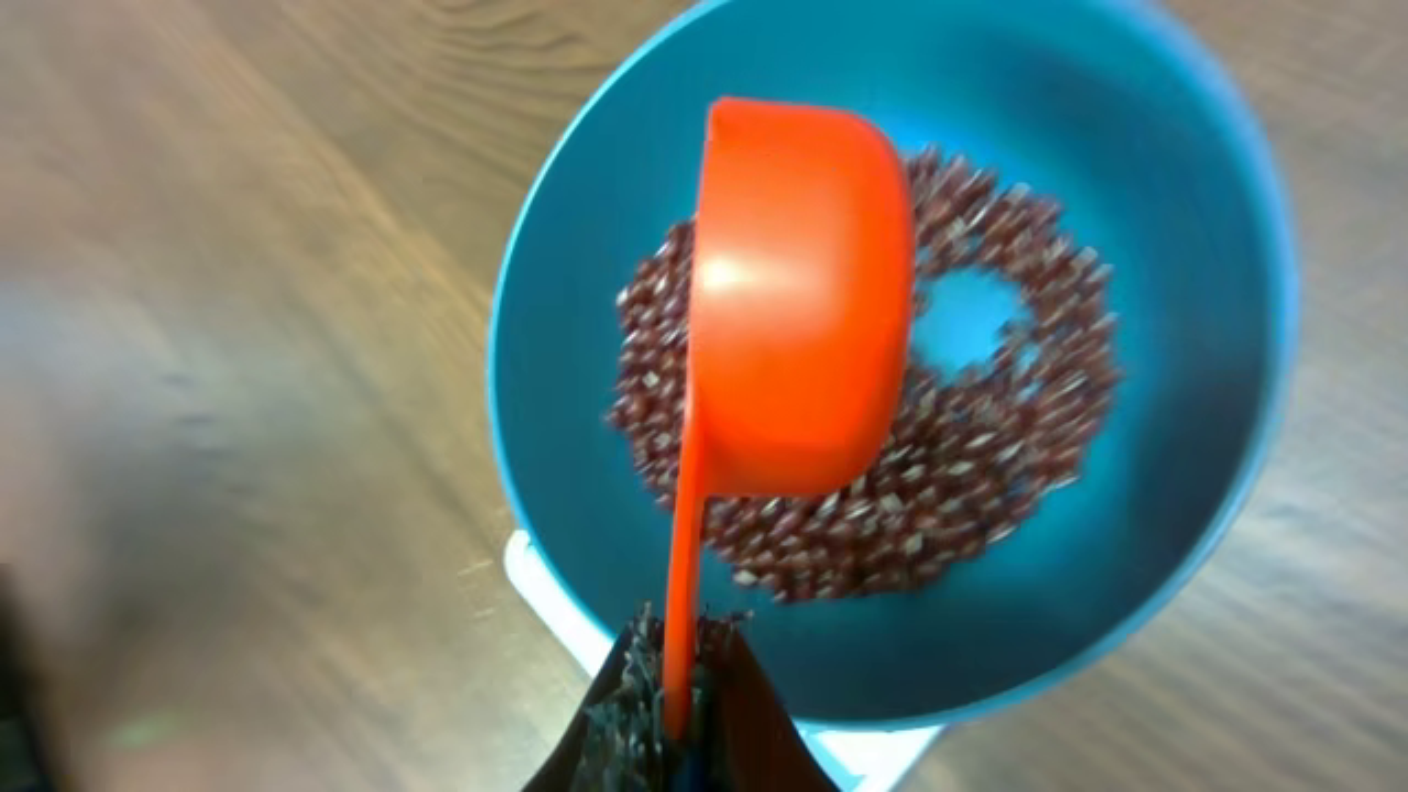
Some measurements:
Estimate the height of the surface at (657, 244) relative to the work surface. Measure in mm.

It's 63mm up.

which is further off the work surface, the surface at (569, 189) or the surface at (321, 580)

The surface at (569, 189) is higher.

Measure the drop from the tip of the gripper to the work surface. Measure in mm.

The drop is 153mm.

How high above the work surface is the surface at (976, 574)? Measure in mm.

Its height is 49mm.

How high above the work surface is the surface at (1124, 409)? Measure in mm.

Its height is 52mm.

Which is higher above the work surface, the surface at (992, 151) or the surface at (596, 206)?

It's the surface at (596, 206).

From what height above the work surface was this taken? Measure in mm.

It's 244mm up.

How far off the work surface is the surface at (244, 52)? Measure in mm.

It's 0mm up.

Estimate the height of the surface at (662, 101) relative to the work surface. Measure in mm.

It's 91mm up.

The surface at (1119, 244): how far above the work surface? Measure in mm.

It's 57mm up.

